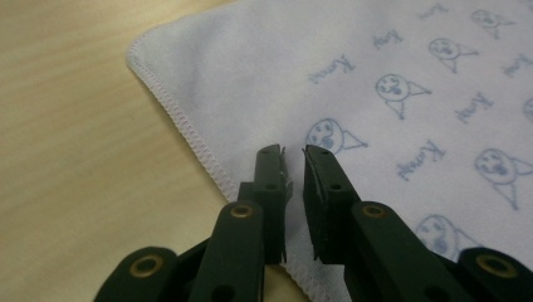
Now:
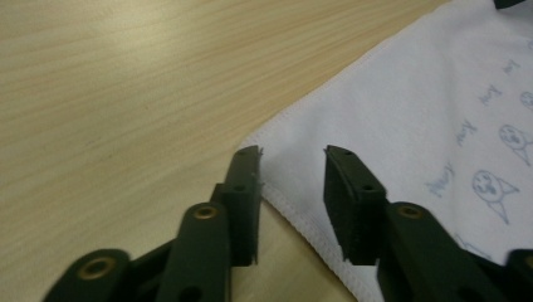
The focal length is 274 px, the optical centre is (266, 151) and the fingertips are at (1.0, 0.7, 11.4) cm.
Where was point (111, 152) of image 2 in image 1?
[91, 168]
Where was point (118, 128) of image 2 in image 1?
[100, 141]
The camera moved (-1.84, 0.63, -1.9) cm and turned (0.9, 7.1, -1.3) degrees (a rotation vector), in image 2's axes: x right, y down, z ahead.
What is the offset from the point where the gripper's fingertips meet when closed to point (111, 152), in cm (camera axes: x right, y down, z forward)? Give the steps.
Match in image 1: (91, 168)
Lens distortion: small
Without the rotation = (91, 168) rotated by (-0.9, -7.1, 1.3) degrees = (38, 169)
Parallax in x = 38 − 111 = -73 px
Pixels from centre = 38 − 266 = -228 px
Depth = (focal length × move right − pixels from centre × move ahead) / parallax = (274 × (-1.84) − (-228) × (-1.9)) / (-73) = (-504.16 − 433.2) / (-73) = -937.36 / (-73) = 12.8 cm
Right of the camera = (x − centre x) × depth / focal length = (111 − 266) × 12.8 / 274 = -7.2 cm
Down from the camera = (y − centre y) × depth / focal length = (152 − 151) × 12.8 / 274 = 0.0 cm
Offset = (right, down, depth) − fingertips = (-7.2, 0.0, 12.8) − (1.0, 0.7, 11.4) = (-8.2, -0.7, 1.4) cm
Between the fingers? no
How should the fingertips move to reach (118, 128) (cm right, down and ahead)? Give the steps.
Match in image 1: (100, 141)
Lens distortion: small
Without the rotation = (100, 141) rotated by (-0.9, -7.1, 1.3) degrees = (50, 140)
Parallax in x = 50 − 118 = -68 px
Pixels from centre = 50 − 266 = -216 px
Depth = (focal length × move right − pixels from centre × move ahead) / parallax = (274 × (-1.84) − (-216) × (-1.9)) / (-68) = (-504.16 − 410.4) / (-68) = -914.56 / (-68) = 13.4 cm
Right of the camera = (x − centre x) × depth / focal length = (118 − 266) × 13.4 / 274 = -7.2 cm
Down from the camera = (y − centre y) × depth / focal length = (128 − 151) × 13.4 / 274 = -1.1 cm
Offset = (right, down, depth) − fingertips = (-7.2, -1.1, 13.4) − (1.0, 0.7, 11.4) = (-8.2, -1.8, 2.0) cm
Between the fingers? no
